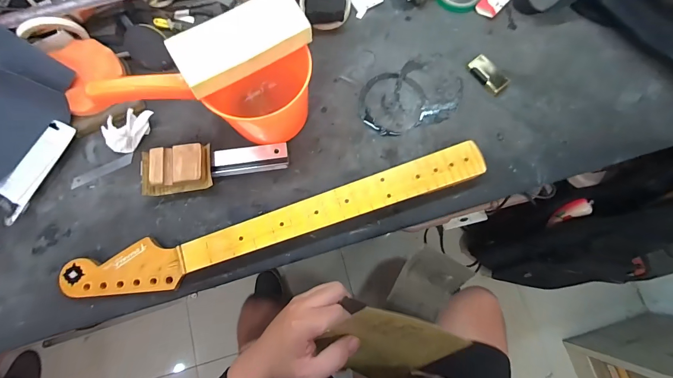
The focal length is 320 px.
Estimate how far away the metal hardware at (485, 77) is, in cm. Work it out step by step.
Endpoints: (472, 59), (502, 90)
Physical size ≈ 7.4 cm
Size in the image = √((502 - 472)² + (90 - 59)²) = 43 px
Distance from the camera = focal length · physical size / size in the image = 320 · 7.4 / 43 = 55.1 cm
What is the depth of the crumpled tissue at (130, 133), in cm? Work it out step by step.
Endpoints: (100, 130), (150, 130)
Physical size ≈ 8.0 cm
Size in the image = 150 - 100 = 50 px
Distance from the camera = focal length · physical size / size in the image = 320 · 8.0 / 50 = 51.2 cm
